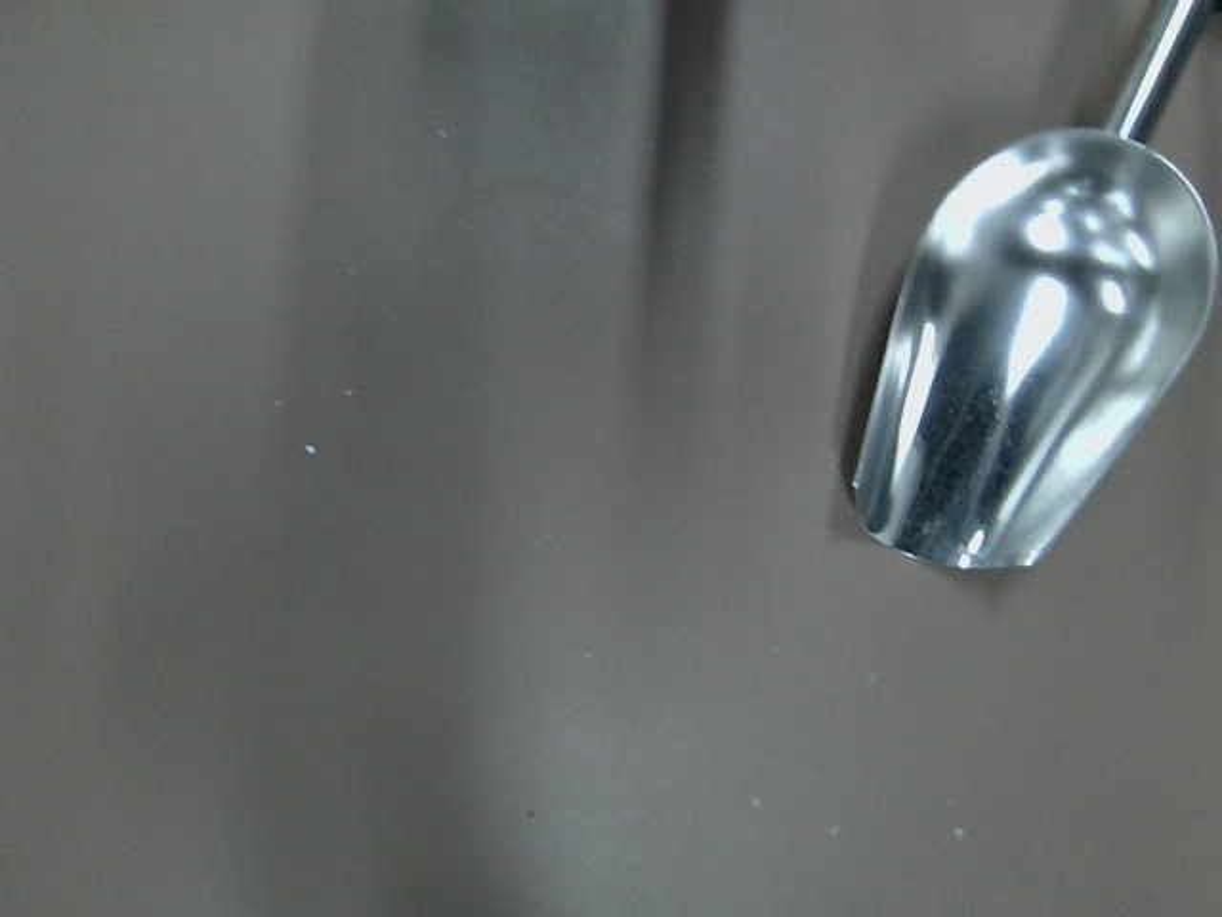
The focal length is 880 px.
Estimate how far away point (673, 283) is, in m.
0.311
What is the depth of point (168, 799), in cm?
29.7
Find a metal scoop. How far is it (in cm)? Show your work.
Location: (1058, 295)
Endpoints: (946, 200), (1182, 366)
Size in the image = sqrt((1182 - 946)^2 + (366 - 200)^2) = 289 px
Physical size: about 9.7 cm
Depth = focal length * physical size / size in the image = 880 * 9.7 / 289 = 29.5 cm
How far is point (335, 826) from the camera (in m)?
0.301
